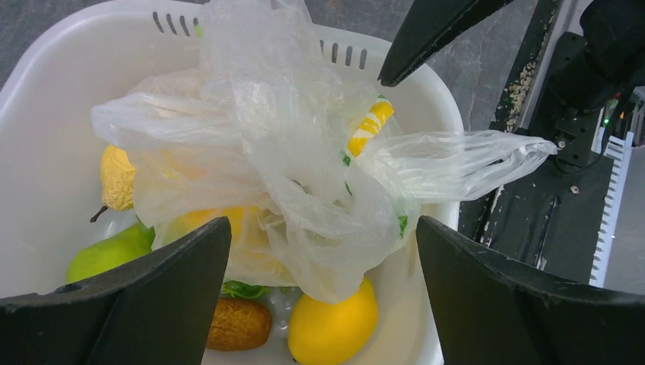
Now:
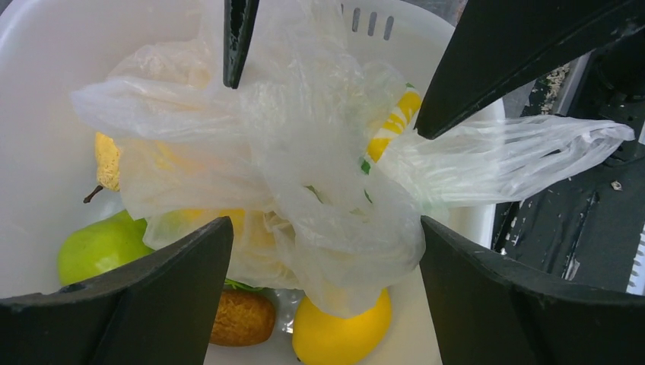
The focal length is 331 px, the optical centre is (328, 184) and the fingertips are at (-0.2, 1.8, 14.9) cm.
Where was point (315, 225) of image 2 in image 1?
[300, 210]
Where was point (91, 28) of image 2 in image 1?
[101, 65]
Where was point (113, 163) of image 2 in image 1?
[118, 184]
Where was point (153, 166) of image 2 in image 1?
[162, 176]
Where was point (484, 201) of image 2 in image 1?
[445, 199]
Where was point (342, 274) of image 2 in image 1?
[327, 258]
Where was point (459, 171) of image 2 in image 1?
[424, 172]
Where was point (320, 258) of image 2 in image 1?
[306, 241]
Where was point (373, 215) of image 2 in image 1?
[353, 205]
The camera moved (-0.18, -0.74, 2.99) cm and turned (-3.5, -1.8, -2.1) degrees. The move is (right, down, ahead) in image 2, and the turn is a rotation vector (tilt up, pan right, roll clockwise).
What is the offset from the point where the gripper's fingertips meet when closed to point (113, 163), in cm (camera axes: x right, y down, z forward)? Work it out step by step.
In image 1: (118, 184)
Lens distortion: small
Without the rotation = (118, 184) rotated by (3.5, 1.8, 2.1) degrees = (132, 157)
Shift in x = 132 - 113 = 19 px
Pixels from centre = 132 - 328 = -196 px
Depth = (focal length * move right - pixels from centre * move ahead) / shift = (331 * (-0.18) - (-196) * 2.99) / 19 = (-59.58 - (-586.04)) / 19 = 526.46 / 19 = 27.7 cm
Right of the camera ≈ -18.2 cm
Down from the camera ≈ -1.8 cm
From the fingertips = (right, down, depth) - fingertips = (-18.2, -1.8, 27.7) - (-0.2, 1.8, 14.9) = (-18.0, -3.6, 12.8) cm
Is that point where the fingertips would close? no
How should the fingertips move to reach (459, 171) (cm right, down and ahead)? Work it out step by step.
In image 1: (424, 172)
Lens distortion: small
Without the rotation = (424, 172) rotated by (3.5, 1.8, 2.1) degrees = (437, 155)
Shift in x = 437 - 459 = -22 px
Pixels from centre = 437 - 328 = 109 px
Depth = (focal length * move right - pixels from centre * move ahead) / shift = (331 * (-0.18) - 109 * 2.99) / (-22) = (-59.58 - 325.91) / (-22) = -385.49 / (-22) = 17.5 cm
Right of the camera = (x - centre x) * depth / focal length = (459 - 328) * 17.5 / 331 = 6.9 cm
Down from the camera = (y - centre y) * depth / focal length = (171 - 184) * 17.5 / 331 = -0.7 cm
From the fingertips = (right, down, depth) - fingertips = (6.9, -0.7, 17.5) - (-0.2, 1.8, 14.9) = (7.1, -2.5, 2.6) cm
Is that point where the fingertips would close? no
